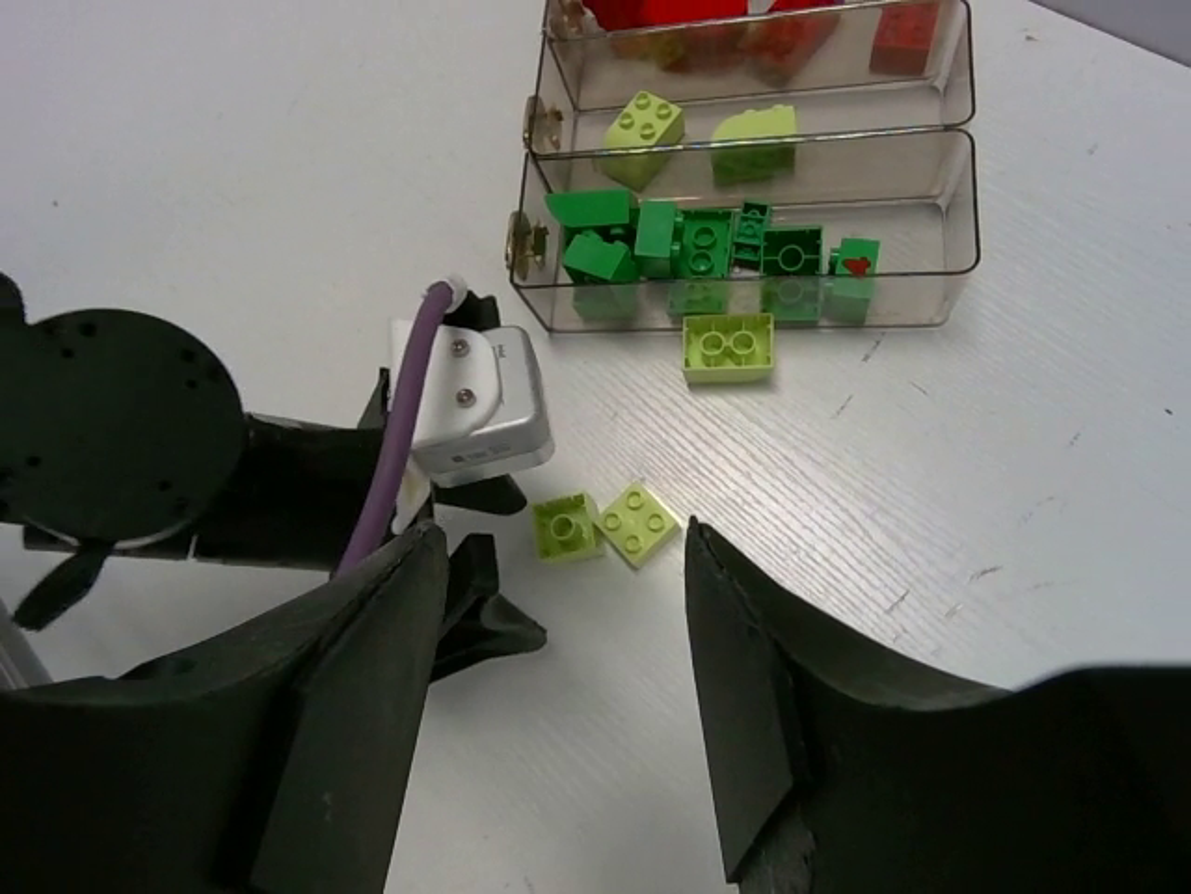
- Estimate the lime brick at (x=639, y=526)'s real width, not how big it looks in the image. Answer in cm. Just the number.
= 3.2
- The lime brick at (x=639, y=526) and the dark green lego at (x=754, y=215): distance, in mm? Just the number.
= 187
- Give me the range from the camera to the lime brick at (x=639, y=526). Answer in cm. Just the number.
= 37.4
